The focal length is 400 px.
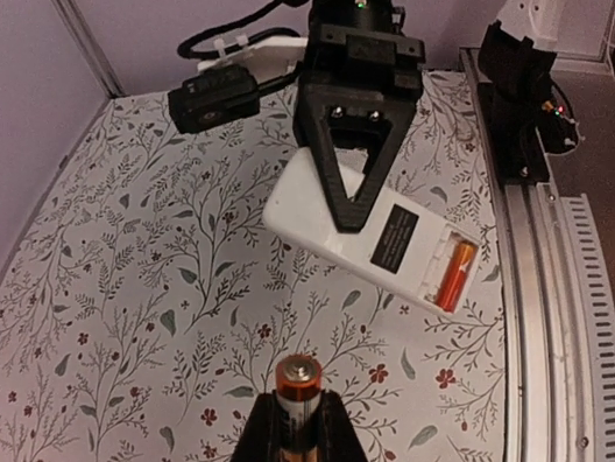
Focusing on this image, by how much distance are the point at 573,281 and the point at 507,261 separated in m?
0.08

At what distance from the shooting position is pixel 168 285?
1.484ft

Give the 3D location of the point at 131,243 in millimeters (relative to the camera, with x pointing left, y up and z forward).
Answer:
(237, -19, 500)

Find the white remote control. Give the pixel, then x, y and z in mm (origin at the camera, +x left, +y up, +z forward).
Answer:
[369, 228], at (-35, 2, 220)

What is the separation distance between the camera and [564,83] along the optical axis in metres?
0.52

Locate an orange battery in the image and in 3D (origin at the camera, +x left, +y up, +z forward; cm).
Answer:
(298, 405), at (0.2, -4.0, 8.6)

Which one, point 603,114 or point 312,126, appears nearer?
point 312,126

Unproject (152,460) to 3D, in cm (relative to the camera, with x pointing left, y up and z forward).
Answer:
(15.3, -23.2, 33.4)

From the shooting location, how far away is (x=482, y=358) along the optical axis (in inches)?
13.34

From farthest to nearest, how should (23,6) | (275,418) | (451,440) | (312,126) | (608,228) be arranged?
(23,6) → (608,228) → (451,440) → (312,126) → (275,418)

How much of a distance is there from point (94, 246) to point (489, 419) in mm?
528

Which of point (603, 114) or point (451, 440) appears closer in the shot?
point (451, 440)

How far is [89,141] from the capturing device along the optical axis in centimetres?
67.2

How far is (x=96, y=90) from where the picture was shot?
0.75m

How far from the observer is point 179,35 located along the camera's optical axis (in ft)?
2.22

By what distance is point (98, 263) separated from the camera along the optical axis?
49.3 centimetres

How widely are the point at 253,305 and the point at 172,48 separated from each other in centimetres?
56.7

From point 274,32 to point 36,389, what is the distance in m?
0.49

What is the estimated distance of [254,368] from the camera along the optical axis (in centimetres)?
37.8
